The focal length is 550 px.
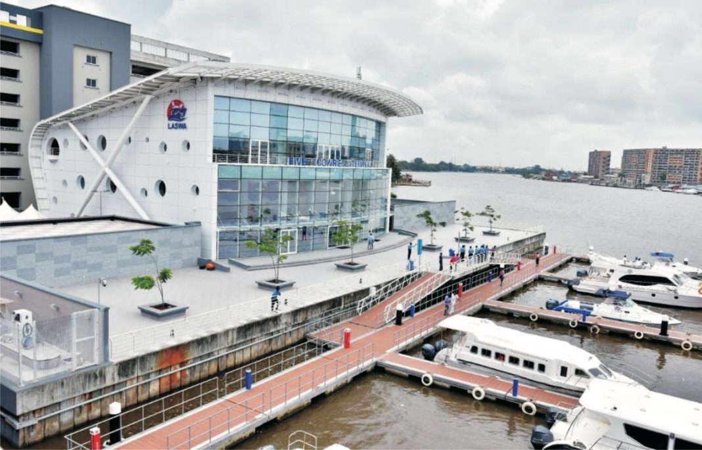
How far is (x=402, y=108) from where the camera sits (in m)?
48.9

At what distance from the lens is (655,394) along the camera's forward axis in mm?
17391

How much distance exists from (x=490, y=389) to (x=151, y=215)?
25.9m

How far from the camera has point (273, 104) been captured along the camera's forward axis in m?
36.8

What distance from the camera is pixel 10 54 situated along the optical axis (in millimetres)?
49625

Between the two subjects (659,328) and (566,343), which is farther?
(659,328)

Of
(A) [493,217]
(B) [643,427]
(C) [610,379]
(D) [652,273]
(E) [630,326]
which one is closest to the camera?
(B) [643,427]

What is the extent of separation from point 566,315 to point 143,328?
24.6 metres

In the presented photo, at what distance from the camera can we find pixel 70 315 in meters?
17.8

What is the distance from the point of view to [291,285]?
95.1ft

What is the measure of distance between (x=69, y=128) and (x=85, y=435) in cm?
3243

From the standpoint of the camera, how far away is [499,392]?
20797 mm

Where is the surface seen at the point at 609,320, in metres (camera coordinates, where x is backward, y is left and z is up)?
(-32.59, -15.41, -5.72)

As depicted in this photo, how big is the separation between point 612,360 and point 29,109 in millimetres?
52886

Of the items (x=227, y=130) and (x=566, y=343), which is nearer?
(x=566, y=343)

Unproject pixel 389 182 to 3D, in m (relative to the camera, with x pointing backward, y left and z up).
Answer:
(-49.88, -3.51, 3.84)

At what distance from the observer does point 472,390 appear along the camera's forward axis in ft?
69.4

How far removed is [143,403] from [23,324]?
17.1 feet

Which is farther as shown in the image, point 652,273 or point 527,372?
point 652,273

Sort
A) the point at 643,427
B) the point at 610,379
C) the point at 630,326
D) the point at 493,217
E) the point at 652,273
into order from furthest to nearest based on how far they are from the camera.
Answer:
1. the point at 493,217
2. the point at 652,273
3. the point at 630,326
4. the point at 610,379
5. the point at 643,427

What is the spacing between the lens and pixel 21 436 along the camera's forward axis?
15922 mm

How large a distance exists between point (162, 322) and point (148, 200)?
17.2 meters

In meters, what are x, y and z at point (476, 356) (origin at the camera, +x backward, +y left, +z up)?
(-23.09, -5.31, -5.55)
